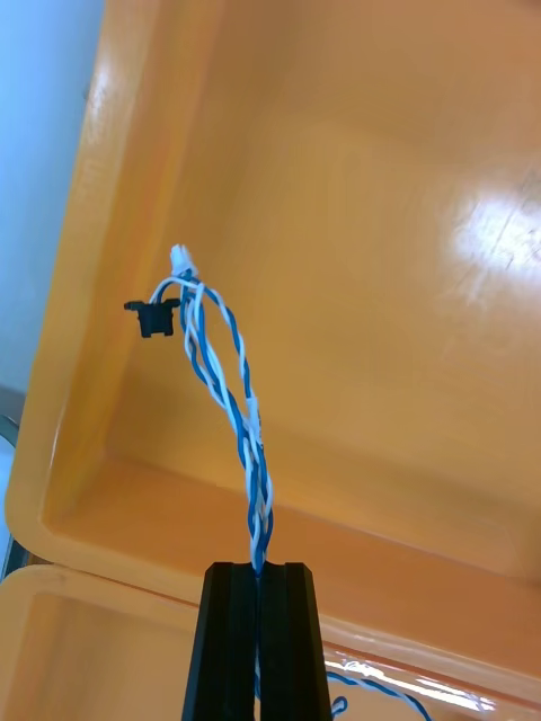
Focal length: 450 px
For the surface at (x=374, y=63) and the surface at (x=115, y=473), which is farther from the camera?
surface at (x=115, y=473)
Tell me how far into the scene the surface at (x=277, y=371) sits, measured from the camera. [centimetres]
23.5
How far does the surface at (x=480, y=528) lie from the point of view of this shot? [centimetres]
26.1
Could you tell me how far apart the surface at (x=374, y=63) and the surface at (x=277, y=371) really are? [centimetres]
14.7
